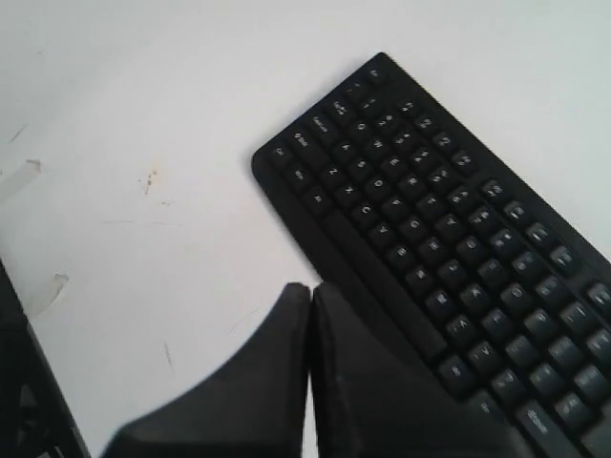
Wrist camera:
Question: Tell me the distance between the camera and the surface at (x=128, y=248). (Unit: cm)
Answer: 37.4

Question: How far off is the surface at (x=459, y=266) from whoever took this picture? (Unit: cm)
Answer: 30.1

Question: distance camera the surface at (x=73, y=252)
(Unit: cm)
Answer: 38.2

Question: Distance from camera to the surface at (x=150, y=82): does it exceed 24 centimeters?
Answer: Yes.

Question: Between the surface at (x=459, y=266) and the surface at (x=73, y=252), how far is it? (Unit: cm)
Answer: 29.6

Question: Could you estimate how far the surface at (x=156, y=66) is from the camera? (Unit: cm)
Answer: 42.4

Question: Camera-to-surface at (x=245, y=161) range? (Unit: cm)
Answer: 37.8

